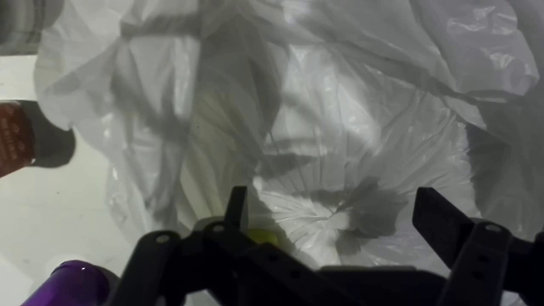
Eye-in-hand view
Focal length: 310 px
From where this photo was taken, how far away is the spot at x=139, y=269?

Along the camera's viewing axis, the spot at x=139, y=269 is 9.3 cm out.

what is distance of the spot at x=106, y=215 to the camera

The distance from the camera to the spot at x=106, y=215 is 23.0 cm.

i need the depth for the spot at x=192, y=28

From the viewpoint of this photo, the spot at x=192, y=28 is 10.4 cm away.

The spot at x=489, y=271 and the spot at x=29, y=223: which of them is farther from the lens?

Of the spot at x=489, y=271 and the spot at x=29, y=223, the one sitting further away is the spot at x=29, y=223.

